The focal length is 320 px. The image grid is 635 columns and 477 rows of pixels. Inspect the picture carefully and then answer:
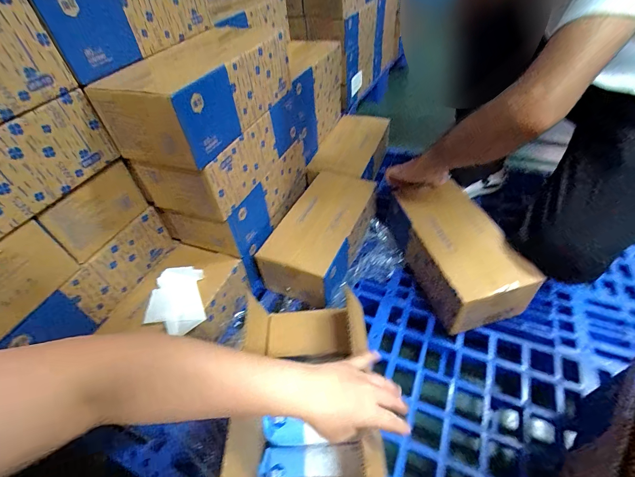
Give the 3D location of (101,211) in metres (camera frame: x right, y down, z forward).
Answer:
(-0.368, -0.047, 0.541)

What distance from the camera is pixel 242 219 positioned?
640 millimetres

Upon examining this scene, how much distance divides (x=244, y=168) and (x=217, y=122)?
11.2cm

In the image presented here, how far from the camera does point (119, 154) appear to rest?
1.791 ft

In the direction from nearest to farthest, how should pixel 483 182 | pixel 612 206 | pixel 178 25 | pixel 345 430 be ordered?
1. pixel 345 430
2. pixel 612 206
3. pixel 178 25
4. pixel 483 182

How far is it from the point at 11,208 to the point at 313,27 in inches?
48.95

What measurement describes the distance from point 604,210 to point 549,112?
27.2 centimetres

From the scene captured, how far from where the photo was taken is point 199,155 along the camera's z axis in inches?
19.29

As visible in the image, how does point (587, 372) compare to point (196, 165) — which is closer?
point (196, 165)

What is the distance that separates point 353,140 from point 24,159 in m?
0.768

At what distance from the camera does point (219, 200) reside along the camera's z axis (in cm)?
56.0

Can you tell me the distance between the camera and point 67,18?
1.435ft

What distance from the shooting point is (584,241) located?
0.578 metres

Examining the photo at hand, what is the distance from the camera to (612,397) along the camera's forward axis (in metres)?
0.448

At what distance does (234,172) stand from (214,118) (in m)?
0.107

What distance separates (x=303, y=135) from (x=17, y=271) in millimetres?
621

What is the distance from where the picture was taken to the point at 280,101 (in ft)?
2.191

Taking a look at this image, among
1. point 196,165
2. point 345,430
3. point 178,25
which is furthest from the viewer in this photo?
point 178,25

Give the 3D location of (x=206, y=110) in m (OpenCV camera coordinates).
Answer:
(-0.168, -0.193, 0.479)

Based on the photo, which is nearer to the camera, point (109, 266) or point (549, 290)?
point (109, 266)

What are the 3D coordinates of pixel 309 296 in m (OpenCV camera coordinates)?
(-0.018, 0.128, 0.704)

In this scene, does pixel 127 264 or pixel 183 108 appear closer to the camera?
pixel 183 108

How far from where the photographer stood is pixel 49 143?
0.442m
